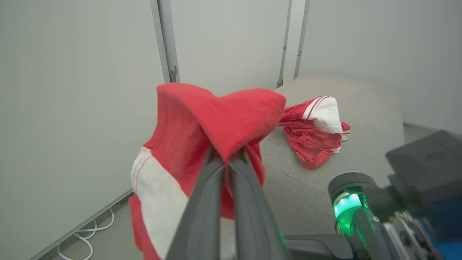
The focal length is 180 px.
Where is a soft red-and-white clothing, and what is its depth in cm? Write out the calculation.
Position in the image: (316, 132)
Edges: (302, 103), (330, 154)
Span in pixels = sqrt((330 - 302)**2 + (154 - 103)**2) = 58 px
Physical span ~ 14.0 cm
Depth = focal length * physical span / span in pixels = 180 * 14.0 / 58 = 43.4 cm
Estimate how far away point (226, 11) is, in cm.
83.8
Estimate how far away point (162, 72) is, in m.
0.683
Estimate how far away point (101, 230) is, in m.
0.637
